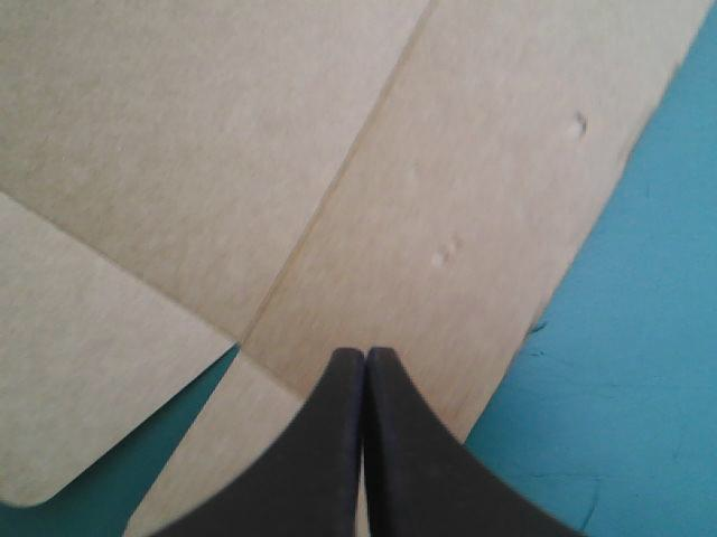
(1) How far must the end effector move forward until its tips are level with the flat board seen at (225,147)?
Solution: 5.0 in or so.
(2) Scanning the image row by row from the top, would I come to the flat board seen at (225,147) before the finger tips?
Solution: Yes.
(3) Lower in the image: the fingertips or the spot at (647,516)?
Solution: The spot at (647,516) is lower in the image.
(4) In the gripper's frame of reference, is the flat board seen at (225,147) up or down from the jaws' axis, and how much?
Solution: It's 1.1 in up in the gripper's frame.
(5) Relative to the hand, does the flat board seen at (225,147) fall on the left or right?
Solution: From what I can see, left.
